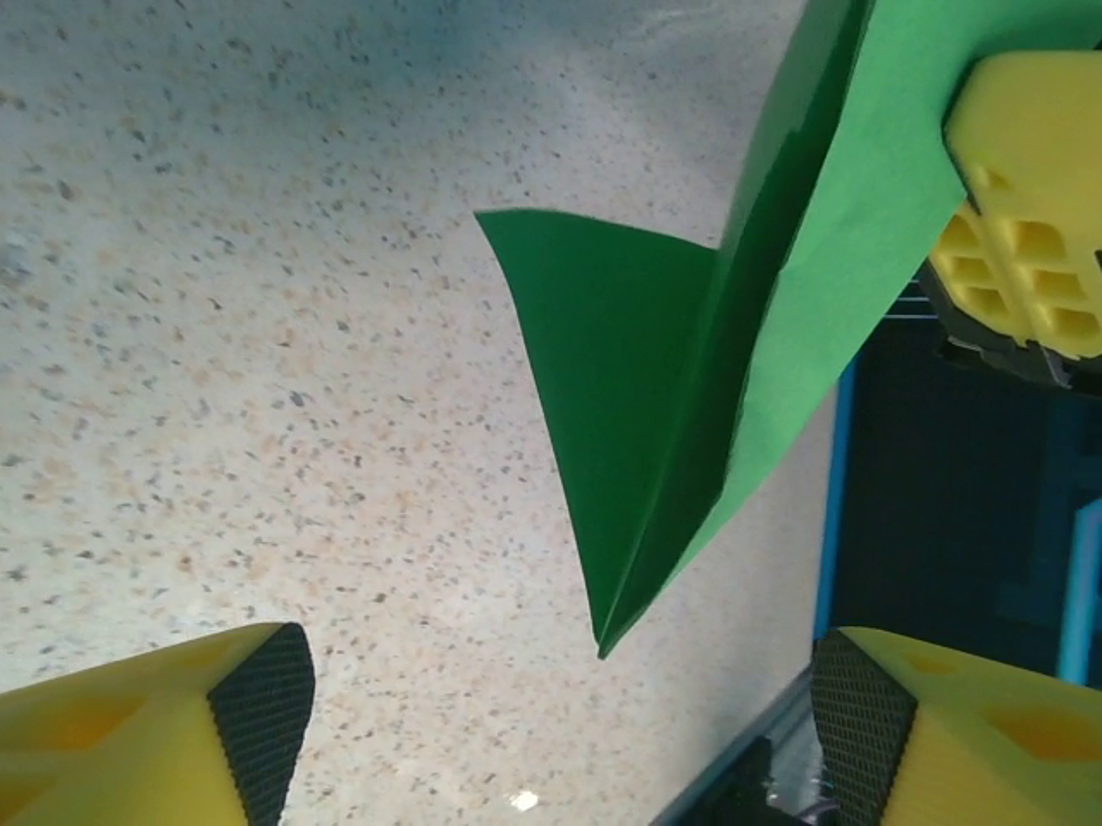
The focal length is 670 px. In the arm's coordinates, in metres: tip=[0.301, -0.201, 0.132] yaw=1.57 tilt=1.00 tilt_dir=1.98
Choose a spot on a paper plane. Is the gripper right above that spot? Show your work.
Paper plane: pixel (691, 398)
Going straight down, the gripper lands at: (158, 514)
Error right in the image ≈ 0.037 m
Error up in the image ≈ 0.033 m
Image right, in the arm's axes = (cos(yaw), sin(yaw)) = (cos(1.57), sin(1.57)) = (0.001, 1.000)
Image up, in the arm's axes = (-sin(yaw), cos(yaw)) = (-1.000, 0.001)
Move = error right × image right + error up × image up = 0.037 × (0.001, 1.000) + 0.033 × (-1.000, 0.001) = (-0.033, 0.037) m
Target = tip + move = (0.301, -0.201) + (-0.033, 0.037) = (0.268, -0.164) m
Distance to move = √((-0.033)² + 0.037²) = 0.050 m
Lined up (within 0.02 m)? 0.050 ≥ 0.02, so no
